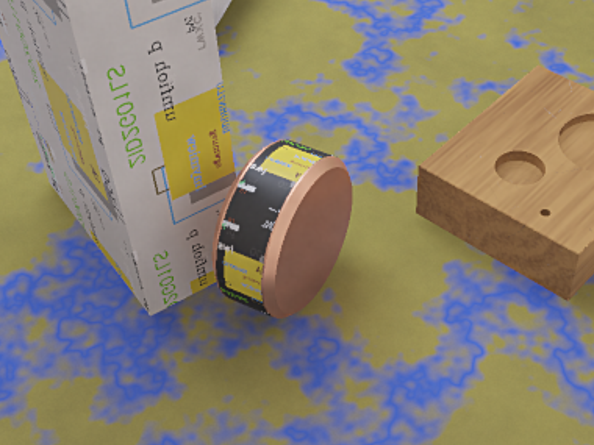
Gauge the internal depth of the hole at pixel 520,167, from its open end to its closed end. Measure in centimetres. 0.7
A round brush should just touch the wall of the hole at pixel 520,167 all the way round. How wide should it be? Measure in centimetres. 2.7
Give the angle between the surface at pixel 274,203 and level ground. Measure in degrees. 26
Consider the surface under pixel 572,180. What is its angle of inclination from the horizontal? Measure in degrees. 0
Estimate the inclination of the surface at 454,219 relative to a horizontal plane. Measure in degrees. 90
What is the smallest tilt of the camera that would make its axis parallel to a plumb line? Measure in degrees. 44
